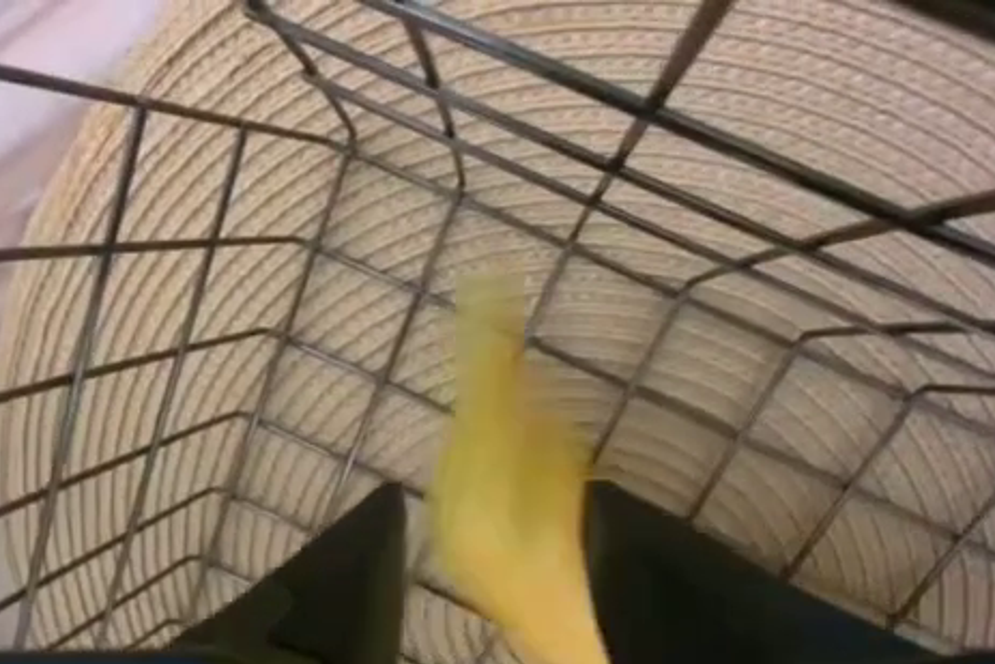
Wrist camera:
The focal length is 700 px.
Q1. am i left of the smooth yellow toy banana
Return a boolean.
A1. True

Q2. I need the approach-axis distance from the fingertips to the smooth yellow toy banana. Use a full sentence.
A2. Along the tool axis, the smooth yellow toy banana sits beyond the tool tip by 2.1 inches.

